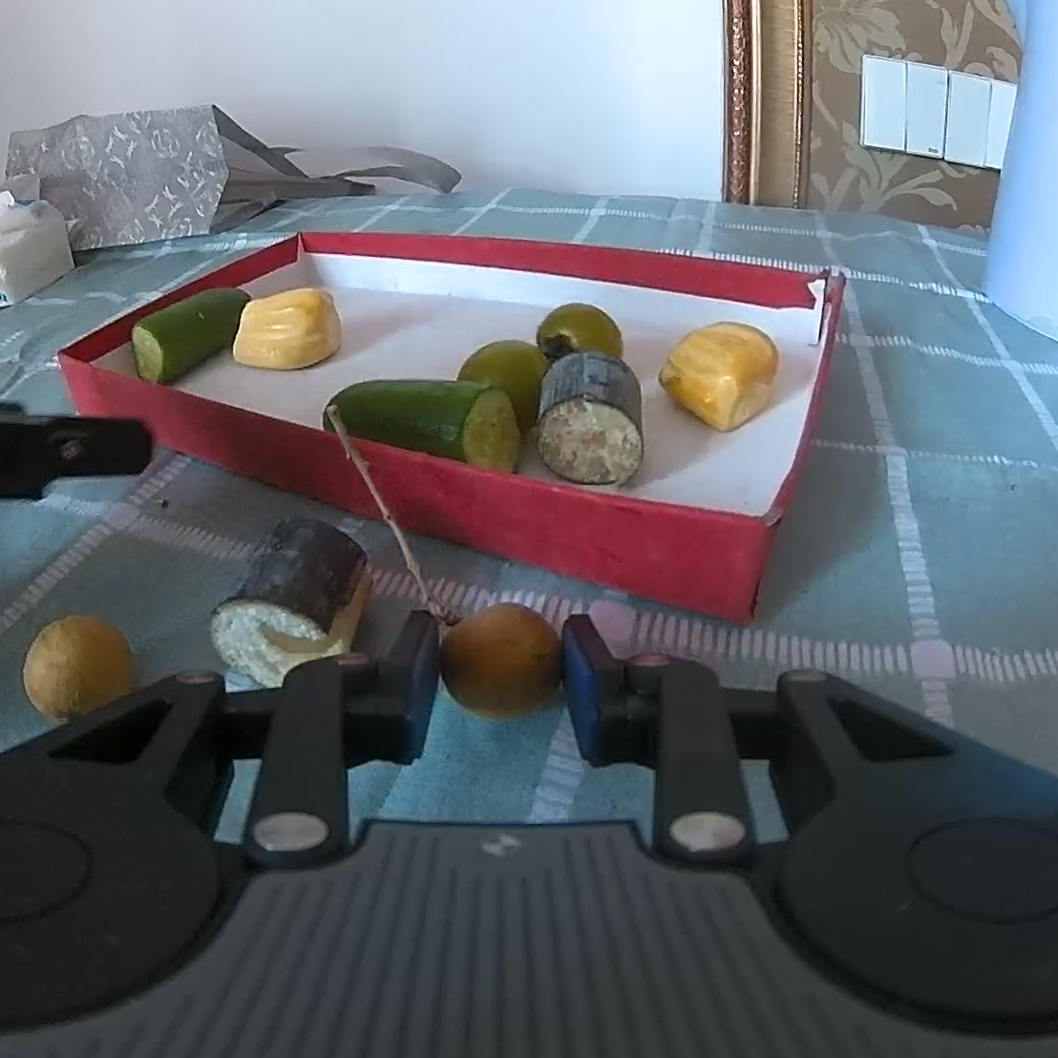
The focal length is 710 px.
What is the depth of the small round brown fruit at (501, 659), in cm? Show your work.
Physical size ≈ 2.2 cm
Opposite edges: (501, 603), (501, 717)
Size in pixels = 717 − 603 = 114 px
Distance from the camera = focal length × physical size ÷ size in pixels = 710 × 2.2 ÷ 114 = 13.7 cm
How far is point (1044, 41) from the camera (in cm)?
27.3
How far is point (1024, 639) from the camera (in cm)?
15.8
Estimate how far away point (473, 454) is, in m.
0.22
